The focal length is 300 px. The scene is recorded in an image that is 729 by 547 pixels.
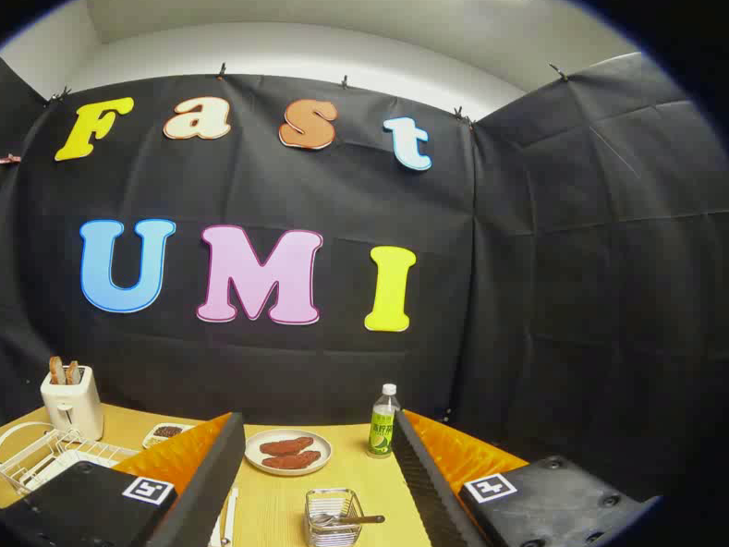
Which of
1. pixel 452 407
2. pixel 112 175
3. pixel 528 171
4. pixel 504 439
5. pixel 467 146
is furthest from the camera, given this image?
pixel 467 146

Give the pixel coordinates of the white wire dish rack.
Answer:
(43, 457)

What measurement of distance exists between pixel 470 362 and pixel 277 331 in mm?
699

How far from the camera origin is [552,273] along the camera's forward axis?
79.8 centimetres

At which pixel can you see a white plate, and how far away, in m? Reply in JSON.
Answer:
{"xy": [288, 453], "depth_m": 0.531}

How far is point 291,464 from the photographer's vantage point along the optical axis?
19.18 inches

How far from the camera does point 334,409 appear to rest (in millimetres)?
818

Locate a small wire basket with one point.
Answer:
(333, 522)

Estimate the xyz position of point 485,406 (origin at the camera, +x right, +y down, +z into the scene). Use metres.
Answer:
(0.441, 0.513, 0.901)

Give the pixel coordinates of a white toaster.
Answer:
[73,402]

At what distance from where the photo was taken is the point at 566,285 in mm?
748

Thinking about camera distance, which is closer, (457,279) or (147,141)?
(147,141)

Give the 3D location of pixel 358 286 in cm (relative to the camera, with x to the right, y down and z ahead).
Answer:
(-1.6, 4.5, 89.4)

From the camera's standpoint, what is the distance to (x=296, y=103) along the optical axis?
0.90 metres

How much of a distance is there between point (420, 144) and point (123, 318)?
1.22 metres

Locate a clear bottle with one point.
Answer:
(383, 422)

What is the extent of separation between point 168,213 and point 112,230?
188mm

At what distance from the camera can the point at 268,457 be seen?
0.51 meters

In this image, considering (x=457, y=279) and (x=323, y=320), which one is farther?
(x=457, y=279)

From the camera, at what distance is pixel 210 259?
0.73m

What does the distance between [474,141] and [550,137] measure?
404 millimetres

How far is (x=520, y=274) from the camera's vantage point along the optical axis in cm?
91.1

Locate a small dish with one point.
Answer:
(166,432)
